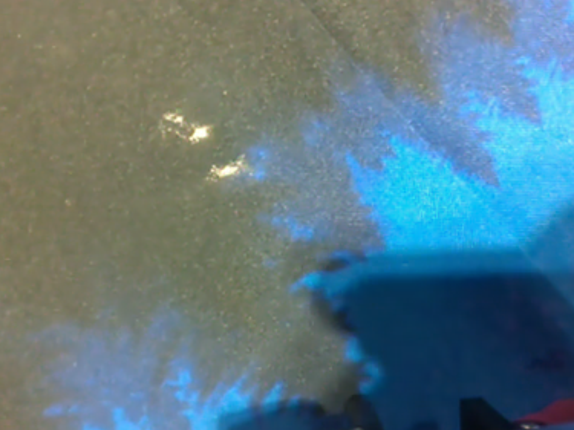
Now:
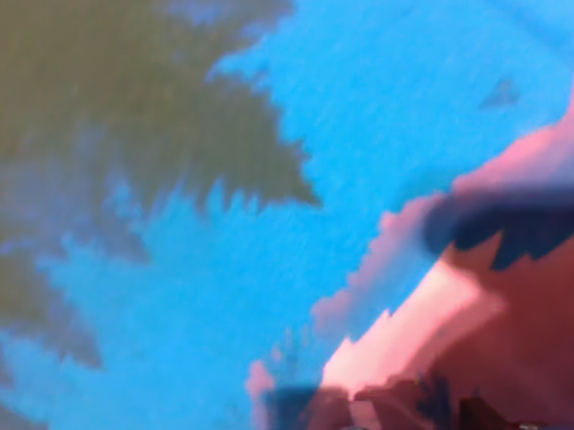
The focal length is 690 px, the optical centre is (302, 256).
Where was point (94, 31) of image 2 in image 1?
[191, 228]
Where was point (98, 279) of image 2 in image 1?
out of view
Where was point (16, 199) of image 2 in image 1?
[76, 367]
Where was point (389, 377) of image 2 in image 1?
out of view
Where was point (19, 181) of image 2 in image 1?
[83, 351]
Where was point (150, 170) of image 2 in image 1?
[215, 363]
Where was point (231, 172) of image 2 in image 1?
[292, 379]
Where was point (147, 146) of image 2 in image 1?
[217, 341]
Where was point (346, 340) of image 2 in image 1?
out of view
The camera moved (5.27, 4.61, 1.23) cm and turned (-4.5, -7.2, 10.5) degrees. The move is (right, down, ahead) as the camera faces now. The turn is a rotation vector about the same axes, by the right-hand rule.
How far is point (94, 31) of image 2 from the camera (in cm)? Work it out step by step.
In image 1: (191, 228)
Lens distortion: small
Corrected for the turn = (191, 228) rotated by (4.5, 7.2, -10.5) degrees = (270, 187)
Parallax in x = 270 - 94 = 176 px
Pixels from centre = 270 - 302 = -32 px
Depth = (focal length × move right - pixels from centre × move ahead) / parallax = (690 × 5.27 - (-32) × 1.23) / 176 = (3636.3 - (-39.36)) / 176 = 3675.66 / 176 = 20.9 cm
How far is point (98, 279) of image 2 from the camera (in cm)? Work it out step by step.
In image 1: out of view, so can't triangulate
Estimated depth ≈ 22.4 cm
